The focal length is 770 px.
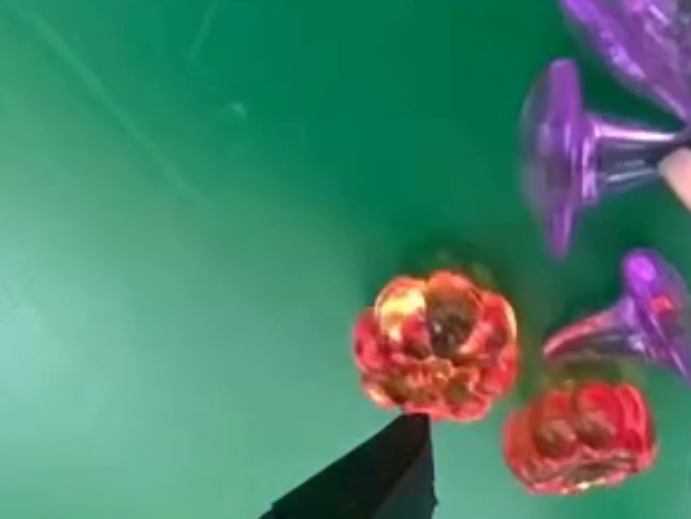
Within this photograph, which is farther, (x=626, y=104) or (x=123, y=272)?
(x=123, y=272)

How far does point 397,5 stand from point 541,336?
4.9 cm

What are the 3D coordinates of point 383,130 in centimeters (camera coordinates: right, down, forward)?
(0.5, -1.5, 9.3)

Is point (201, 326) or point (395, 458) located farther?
point (201, 326)

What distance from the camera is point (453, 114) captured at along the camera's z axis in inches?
3.58

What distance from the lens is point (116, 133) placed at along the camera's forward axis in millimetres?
98

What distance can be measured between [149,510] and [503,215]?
81 millimetres

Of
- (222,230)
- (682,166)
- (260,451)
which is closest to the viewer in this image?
(682,166)

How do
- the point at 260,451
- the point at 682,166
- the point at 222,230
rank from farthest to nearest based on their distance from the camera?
the point at 260,451
the point at 222,230
the point at 682,166

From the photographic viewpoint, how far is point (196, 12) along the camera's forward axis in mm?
89

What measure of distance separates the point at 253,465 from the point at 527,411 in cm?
4.6

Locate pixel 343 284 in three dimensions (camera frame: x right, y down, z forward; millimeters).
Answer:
(0, 3, 106)

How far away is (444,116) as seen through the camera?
9.1 cm

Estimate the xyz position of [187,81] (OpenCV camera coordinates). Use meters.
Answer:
(-0.017, -0.020, 0.093)

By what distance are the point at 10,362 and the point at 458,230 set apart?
0.223 feet

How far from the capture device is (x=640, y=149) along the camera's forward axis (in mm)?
86

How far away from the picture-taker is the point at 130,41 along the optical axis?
92 millimetres

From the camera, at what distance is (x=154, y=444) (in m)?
0.126

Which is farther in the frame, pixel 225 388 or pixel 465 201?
pixel 225 388

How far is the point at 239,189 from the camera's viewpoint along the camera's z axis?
0.328ft

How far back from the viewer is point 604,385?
10.7 centimetres

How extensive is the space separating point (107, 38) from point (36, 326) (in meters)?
0.044
